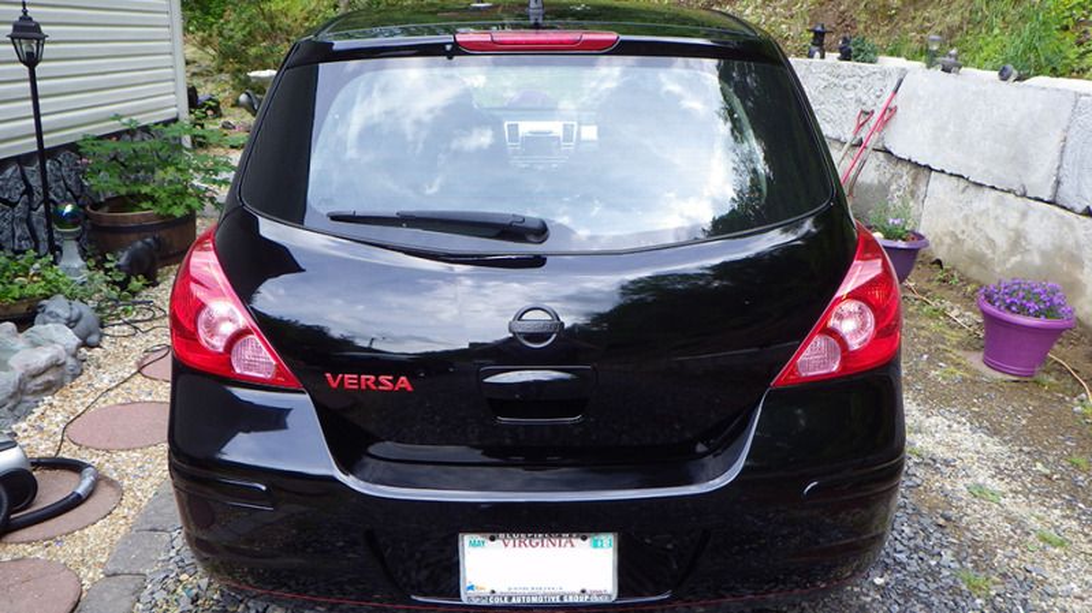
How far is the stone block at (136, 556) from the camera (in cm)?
263.1
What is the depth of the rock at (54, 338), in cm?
403.3
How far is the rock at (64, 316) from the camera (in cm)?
429.3
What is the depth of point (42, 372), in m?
3.752
